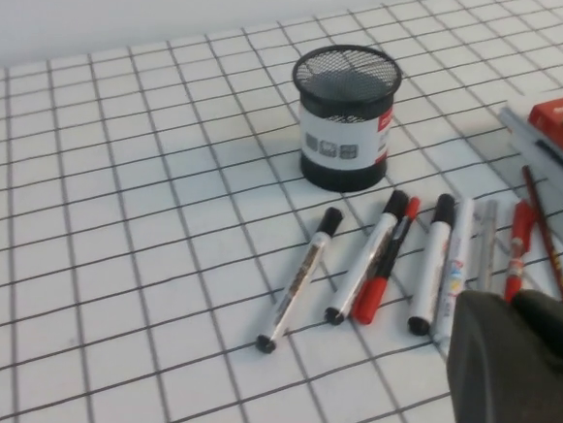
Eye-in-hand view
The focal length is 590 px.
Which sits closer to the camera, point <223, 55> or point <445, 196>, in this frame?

Point <445, 196> is in front.

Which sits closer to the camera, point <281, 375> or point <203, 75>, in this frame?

Point <281, 375> is in front.

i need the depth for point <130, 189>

About 0.547 m from the camera.

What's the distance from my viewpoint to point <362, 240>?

That's 0.490 m.

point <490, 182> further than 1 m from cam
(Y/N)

N.

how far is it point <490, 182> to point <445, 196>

About 0.058 m apart.

